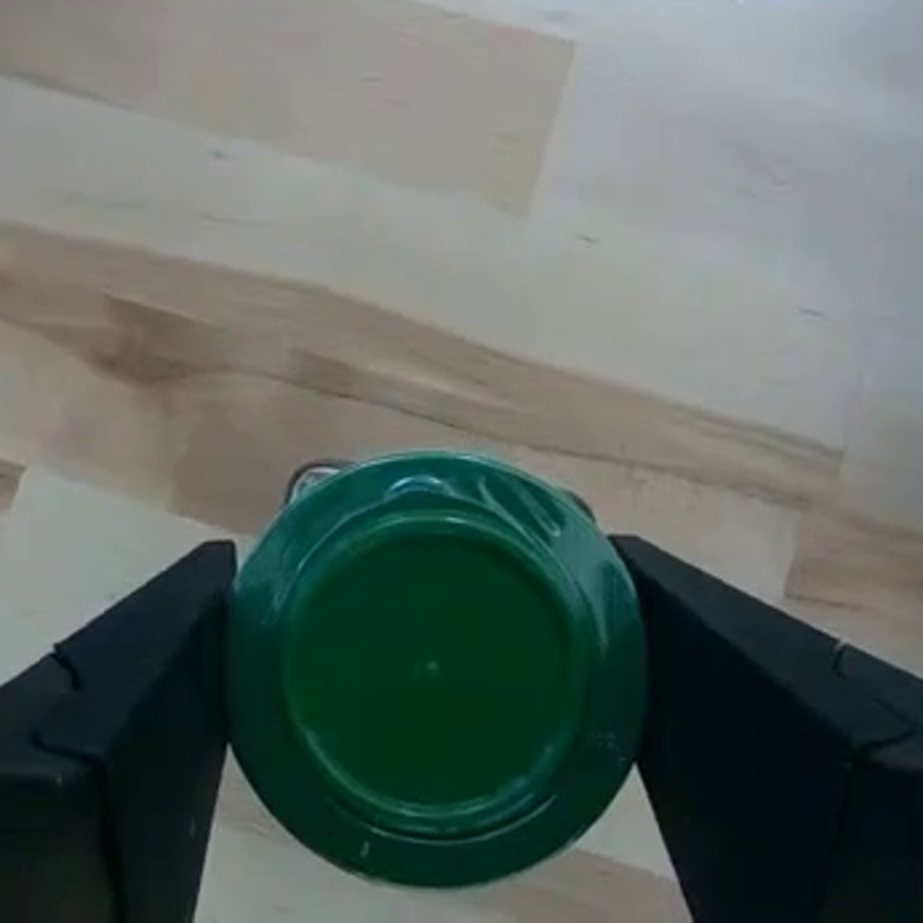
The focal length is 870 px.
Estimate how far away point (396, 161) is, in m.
0.202
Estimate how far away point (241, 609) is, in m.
0.092
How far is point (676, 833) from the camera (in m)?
0.086
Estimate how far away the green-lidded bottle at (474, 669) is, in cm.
9.2
